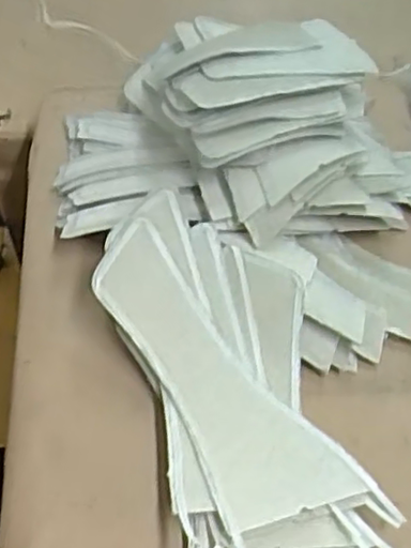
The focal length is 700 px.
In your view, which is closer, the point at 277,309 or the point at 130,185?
the point at 277,309

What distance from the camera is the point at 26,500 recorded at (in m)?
0.313

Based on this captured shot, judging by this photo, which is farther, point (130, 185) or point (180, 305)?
point (130, 185)

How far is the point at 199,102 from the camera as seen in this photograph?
375mm

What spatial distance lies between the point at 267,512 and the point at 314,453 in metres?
0.034

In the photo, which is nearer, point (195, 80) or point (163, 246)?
point (163, 246)

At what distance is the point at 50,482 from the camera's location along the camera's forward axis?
1.039 feet

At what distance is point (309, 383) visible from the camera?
34.7 centimetres

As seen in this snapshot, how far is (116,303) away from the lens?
0.338 metres

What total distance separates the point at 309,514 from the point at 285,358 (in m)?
0.081

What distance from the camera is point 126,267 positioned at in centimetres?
34.0

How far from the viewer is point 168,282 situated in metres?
0.340

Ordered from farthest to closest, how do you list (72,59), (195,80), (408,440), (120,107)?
1. (72,59)
2. (120,107)
3. (195,80)
4. (408,440)

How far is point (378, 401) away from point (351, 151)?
0.432ft

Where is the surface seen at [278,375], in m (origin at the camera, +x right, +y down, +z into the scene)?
(0.036, 0.050, 0.345)

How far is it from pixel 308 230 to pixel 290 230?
11mm

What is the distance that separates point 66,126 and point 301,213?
16.3 cm

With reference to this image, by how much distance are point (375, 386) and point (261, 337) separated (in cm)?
6.2

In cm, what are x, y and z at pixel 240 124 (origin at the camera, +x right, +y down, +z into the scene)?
(1.9, -7.9, 37.1)

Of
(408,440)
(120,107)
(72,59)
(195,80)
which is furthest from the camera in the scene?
(72,59)

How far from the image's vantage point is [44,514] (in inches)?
12.12

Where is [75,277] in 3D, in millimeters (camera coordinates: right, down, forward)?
(-68, 2, 379)

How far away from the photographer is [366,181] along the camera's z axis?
15.34 inches
